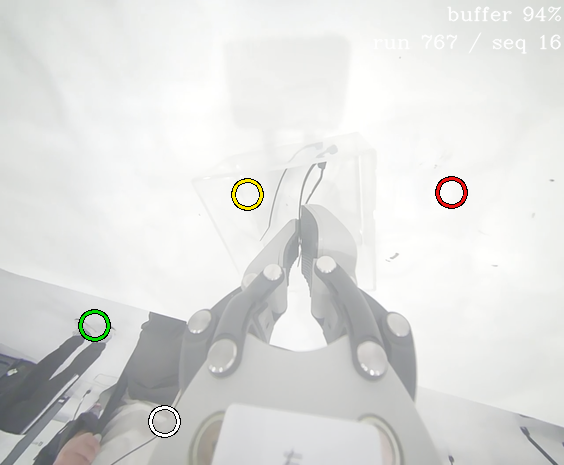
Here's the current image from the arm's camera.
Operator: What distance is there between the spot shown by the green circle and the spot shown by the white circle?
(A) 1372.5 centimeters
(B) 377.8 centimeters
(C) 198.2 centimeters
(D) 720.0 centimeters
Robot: C
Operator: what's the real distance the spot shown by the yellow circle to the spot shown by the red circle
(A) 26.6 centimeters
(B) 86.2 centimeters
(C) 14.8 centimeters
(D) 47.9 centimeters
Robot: C
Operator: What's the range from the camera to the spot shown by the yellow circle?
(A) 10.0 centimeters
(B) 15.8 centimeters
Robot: B
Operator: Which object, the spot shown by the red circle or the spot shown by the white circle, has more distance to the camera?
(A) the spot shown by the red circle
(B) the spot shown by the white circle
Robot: B
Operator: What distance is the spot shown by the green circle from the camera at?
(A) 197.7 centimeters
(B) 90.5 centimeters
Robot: A
